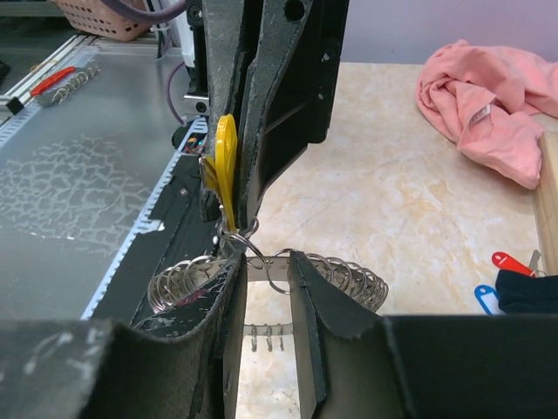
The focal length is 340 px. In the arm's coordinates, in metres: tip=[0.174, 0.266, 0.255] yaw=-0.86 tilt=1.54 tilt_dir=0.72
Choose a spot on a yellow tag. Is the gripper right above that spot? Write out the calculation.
Yellow tag: pixel (227, 140)
Spot straight below the gripper: (270, 258)
Gap right in the image ≈ -0.008 m
Gap up in the image ≈ 0.003 m
Image right, in the arm's axes = (cos(yaw), sin(yaw)) = (cos(-0.86), sin(-0.86)) = (0.652, -0.758)
Image up, in the arm's axes = (-sin(yaw), cos(yaw)) = (0.758, 0.652)
Move = gap right × image right + gap up × image up = -0.008 × (0.652, -0.758) + 0.003 × (0.758, 0.652) = (-0.003, 0.008) m
Target = tip + move = (0.174, 0.266) + (-0.003, 0.008) = (0.171, 0.274) m
Distance to move = √((-0.003)² + 0.008²) = 0.009 m
Lined up (within 0.02 m)? 0.009 < 0.02, so yes
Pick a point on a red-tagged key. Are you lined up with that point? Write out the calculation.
Red-tagged key: pixel (502, 259)
Spot straight below the gripper: (270, 258)
Gap right in the image ≈ 0.253 m
Gap up in the image ≈ 0.125 m
Image right, in the arm's axes = (cos(yaw), sin(yaw)) = (cos(-0.86), sin(-0.86)) = (0.652, -0.758)
Image up, in the arm's axes = (-sin(yaw), cos(yaw)) = (0.758, 0.652)
Move = gap right × image right + gap up × image up = 0.253 × (0.652, -0.758) + 0.125 × (0.758, 0.652) = (0.260, -0.110) m
Target = tip + move = (0.174, 0.266) + (0.260, -0.110) = (0.434, 0.156) m
Distance to move = √(0.260² + (-0.110)²) = 0.282 m
Lined up (within 0.02 m)? 0.282 ≥ 0.02, so no
